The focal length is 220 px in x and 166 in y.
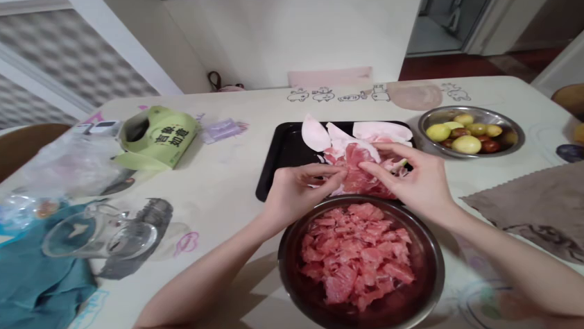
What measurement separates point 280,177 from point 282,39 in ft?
3.456

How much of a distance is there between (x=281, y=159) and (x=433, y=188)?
341mm

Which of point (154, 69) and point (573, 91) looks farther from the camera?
point (154, 69)

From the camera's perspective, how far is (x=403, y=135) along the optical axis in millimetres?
448

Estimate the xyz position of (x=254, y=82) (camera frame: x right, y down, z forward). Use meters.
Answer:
(-0.202, -0.600, 1.229)

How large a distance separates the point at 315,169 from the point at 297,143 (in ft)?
0.906

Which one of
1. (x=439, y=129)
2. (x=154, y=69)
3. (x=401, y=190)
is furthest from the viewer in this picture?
(x=154, y=69)

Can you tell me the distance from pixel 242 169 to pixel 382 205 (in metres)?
0.335

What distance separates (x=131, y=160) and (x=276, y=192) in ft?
1.405

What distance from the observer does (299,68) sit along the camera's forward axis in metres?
1.110

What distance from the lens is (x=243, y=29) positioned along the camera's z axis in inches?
37.53

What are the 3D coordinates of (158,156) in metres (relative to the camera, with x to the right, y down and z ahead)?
(-0.298, -0.025, 0.538)

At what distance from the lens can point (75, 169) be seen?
52.9 centimetres

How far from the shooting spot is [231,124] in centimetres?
61.9

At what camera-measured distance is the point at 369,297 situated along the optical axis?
28.0cm

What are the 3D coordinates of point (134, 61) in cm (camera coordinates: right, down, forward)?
(-56.4, -49.9, 86.4)

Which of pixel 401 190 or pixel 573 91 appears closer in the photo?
pixel 401 190

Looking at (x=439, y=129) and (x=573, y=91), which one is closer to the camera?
(x=439, y=129)

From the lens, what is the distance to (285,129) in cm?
54.2

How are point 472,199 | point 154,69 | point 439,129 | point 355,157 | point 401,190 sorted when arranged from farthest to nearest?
1. point 154,69
2. point 439,129
3. point 472,199
4. point 355,157
5. point 401,190

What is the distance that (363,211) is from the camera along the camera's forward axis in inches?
13.47

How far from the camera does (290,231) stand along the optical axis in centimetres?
33.3

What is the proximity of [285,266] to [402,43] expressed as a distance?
4.014 feet
